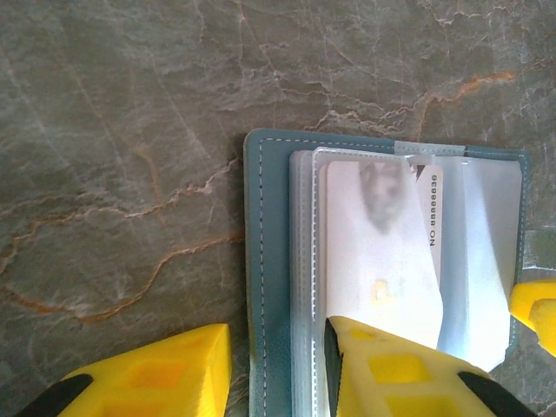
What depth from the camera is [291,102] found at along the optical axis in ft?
0.336

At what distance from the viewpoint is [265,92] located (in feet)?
0.319

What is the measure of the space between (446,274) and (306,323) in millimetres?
72

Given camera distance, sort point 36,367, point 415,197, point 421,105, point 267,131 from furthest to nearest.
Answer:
point 421,105 → point 415,197 → point 267,131 → point 36,367

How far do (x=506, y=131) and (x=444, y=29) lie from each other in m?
0.067

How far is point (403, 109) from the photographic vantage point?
13.0 centimetres

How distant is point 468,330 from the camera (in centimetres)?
13.9

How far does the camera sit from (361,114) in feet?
0.387

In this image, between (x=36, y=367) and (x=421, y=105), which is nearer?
(x=36, y=367)

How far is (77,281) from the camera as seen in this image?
0.074 meters

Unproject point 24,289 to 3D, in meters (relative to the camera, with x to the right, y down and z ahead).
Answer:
(-0.051, 0.016, 0.069)

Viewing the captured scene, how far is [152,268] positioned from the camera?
8.3 cm

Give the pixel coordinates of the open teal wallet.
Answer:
(261, 277)

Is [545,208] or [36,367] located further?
[545,208]

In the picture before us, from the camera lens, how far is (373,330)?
80mm

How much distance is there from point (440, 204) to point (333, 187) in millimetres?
55

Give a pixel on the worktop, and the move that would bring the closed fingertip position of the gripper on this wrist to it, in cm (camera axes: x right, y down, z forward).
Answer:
(130, 129), offset (-3.4, -5.3, -1.5)

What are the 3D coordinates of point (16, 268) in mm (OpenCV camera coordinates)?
(-52, 12, 68)
